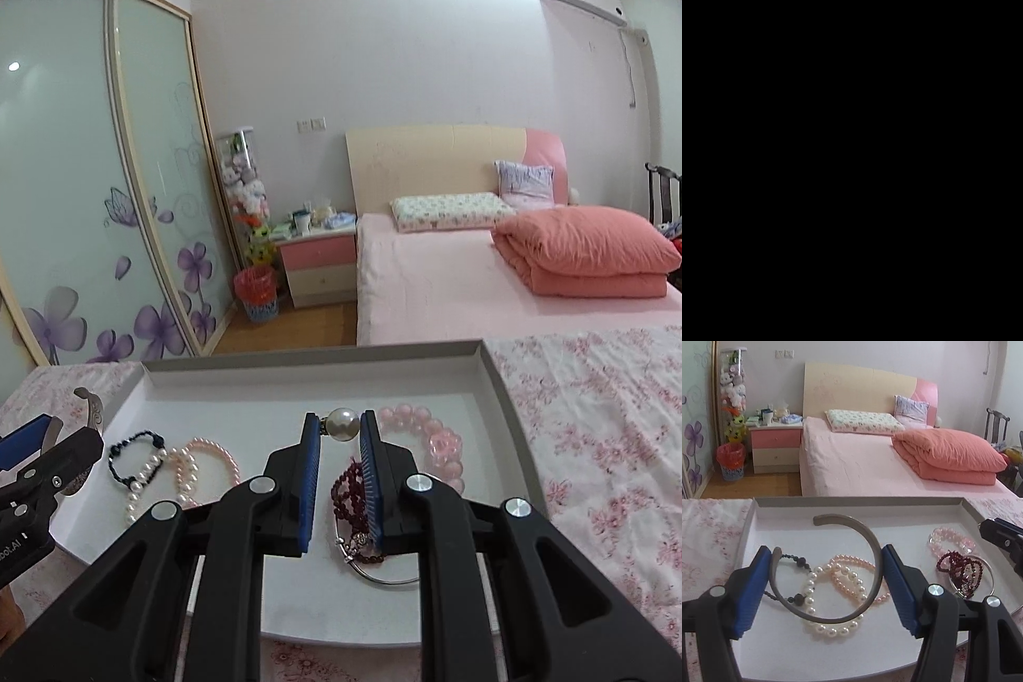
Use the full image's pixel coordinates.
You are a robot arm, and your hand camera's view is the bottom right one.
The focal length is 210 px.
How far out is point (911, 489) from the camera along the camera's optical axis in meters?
1.05

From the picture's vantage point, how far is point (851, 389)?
1.81 m

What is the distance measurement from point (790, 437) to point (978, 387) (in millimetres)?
2589

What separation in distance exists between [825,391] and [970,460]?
143.3 centimetres

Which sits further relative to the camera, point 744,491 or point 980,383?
point 980,383

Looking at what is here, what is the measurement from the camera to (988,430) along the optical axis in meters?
2.14

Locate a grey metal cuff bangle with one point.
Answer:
[867, 535]

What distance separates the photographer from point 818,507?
0.880 feet

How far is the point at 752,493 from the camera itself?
1.54 m

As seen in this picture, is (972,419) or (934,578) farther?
(972,419)

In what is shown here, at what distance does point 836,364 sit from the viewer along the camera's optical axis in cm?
163.8

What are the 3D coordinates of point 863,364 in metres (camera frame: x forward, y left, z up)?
(1.738, -0.150, 1.456)

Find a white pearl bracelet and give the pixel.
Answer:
(827,631)

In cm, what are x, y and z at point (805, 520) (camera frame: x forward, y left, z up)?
(26.5, 6.0, -1.2)

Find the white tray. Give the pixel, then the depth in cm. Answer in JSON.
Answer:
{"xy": [948, 507], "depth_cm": 32.4}

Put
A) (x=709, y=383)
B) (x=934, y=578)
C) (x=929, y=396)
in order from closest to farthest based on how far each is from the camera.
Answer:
(x=934, y=578) → (x=709, y=383) → (x=929, y=396)

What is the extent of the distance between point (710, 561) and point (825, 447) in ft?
3.98

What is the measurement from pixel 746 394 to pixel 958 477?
1933mm

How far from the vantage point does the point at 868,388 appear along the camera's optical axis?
6.044 feet

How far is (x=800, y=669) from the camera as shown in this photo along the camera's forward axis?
0.417ft

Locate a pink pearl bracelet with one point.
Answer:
(852,582)
